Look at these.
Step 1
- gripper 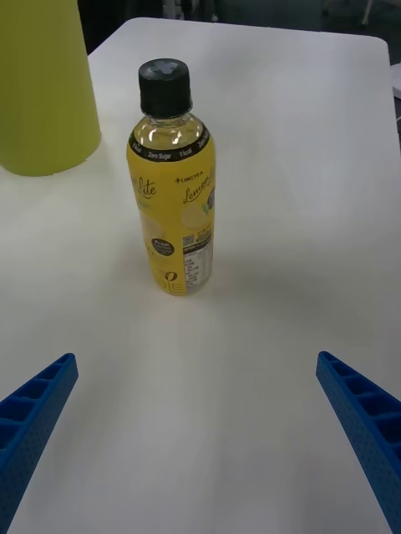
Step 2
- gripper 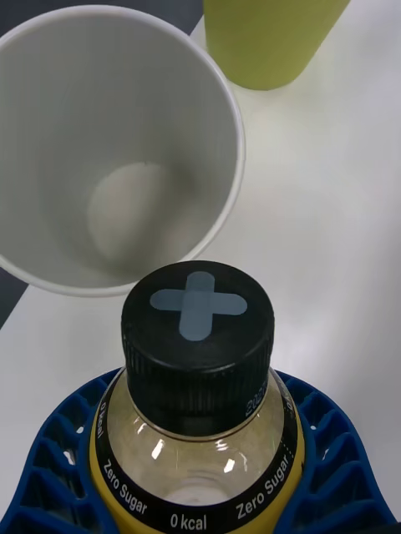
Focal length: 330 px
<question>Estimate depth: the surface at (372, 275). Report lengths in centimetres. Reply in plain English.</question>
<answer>Its depth is about 45.3 cm.</answer>
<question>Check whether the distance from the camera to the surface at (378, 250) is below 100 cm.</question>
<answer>Yes.</answer>
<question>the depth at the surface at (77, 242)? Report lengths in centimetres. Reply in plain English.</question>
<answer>It's roughly 38.9 cm from the lens.</answer>
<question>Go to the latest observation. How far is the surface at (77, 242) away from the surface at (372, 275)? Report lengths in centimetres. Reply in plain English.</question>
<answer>~39.3 cm</answer>
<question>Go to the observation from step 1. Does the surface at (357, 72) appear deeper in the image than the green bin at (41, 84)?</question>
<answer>Yes.</answer>
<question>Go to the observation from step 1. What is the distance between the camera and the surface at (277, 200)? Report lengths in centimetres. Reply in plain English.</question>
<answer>Around 41.8 cm.</answer>
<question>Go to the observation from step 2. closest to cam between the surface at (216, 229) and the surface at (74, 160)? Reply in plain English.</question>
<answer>The surface at (216, 229) is in front.</answer>
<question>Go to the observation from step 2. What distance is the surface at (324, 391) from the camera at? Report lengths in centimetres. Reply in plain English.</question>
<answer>Depth: 43.9 cm.</answer>
